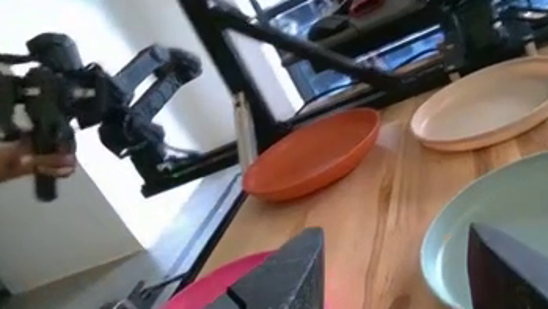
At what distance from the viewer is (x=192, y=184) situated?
37.43 inches

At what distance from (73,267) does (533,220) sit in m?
3.534

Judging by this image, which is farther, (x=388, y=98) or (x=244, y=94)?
(x=244, y=94)

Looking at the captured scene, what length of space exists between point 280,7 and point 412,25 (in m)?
2.609

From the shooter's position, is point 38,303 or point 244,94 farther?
point 38,303

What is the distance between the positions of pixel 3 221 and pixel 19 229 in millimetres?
107

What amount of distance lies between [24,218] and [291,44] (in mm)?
3118

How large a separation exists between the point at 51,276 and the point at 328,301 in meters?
3.582

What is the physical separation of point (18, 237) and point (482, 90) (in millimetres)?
3502

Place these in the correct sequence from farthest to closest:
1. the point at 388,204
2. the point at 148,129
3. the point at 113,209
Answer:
the point at 113,209 → the point at 148,129 → the point at 388,204

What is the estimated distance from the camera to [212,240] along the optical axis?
25.06 inches

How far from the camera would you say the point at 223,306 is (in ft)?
0.231

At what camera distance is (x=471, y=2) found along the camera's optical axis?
25.72 inches

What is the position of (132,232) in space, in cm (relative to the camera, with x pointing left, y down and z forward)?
(83.9, 47.8, 324.6)

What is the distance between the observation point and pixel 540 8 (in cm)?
68.8

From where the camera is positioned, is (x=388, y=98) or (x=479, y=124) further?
(x=388, y=98)

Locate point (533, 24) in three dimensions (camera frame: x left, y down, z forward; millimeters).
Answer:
(-365, -185, 674)

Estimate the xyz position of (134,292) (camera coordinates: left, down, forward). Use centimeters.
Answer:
(13.2, 13.4, 51.6)

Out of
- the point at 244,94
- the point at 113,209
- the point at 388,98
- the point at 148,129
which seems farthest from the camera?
the point at 113,209

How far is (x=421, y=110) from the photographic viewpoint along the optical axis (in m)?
0.619

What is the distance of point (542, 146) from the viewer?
1.437 ft

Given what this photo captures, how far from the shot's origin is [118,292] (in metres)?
2.905

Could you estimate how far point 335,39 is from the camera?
110.8 cm
